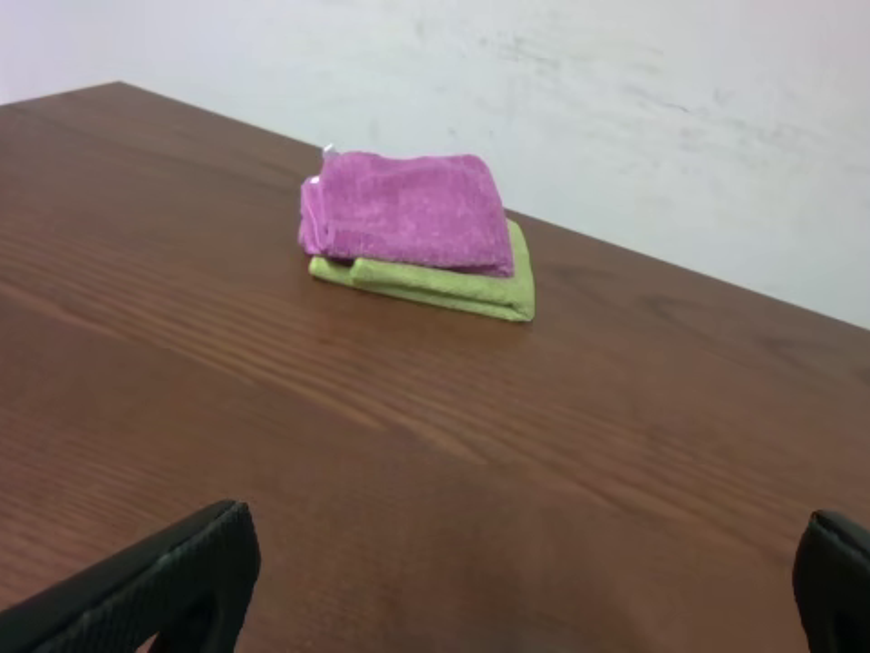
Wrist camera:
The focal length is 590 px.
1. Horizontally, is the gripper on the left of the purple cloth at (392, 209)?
no
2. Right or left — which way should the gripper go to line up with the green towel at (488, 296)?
left
